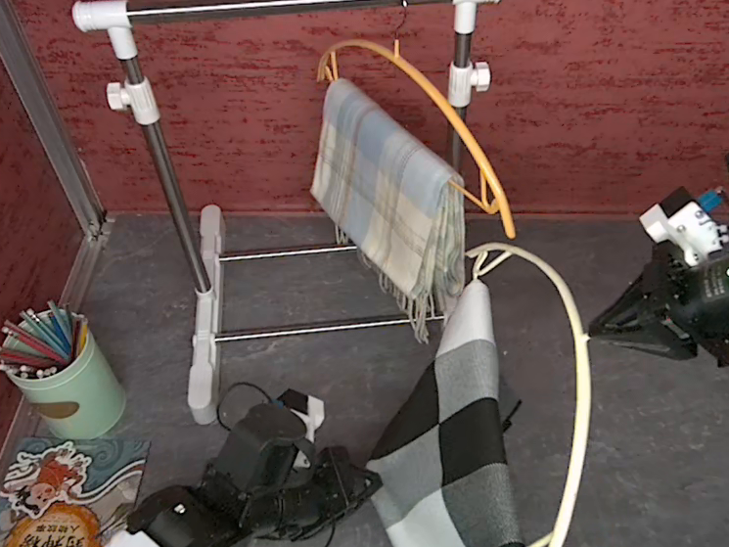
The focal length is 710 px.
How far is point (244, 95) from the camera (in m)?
1.083
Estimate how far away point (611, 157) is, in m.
1.175
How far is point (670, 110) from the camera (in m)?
1.103
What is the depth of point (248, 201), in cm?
124.5
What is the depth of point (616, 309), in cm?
60.3
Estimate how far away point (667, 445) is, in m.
0.970
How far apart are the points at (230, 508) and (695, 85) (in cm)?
89.7
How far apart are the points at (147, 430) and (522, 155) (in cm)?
71.9
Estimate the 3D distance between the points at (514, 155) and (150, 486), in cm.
74.6
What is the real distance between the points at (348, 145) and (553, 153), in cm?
40.3
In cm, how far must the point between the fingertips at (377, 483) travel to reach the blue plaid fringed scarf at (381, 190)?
36.8
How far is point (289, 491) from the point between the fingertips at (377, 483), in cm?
14.8
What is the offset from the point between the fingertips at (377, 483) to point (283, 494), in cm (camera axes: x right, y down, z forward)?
-8.5, -2.6, -12.6
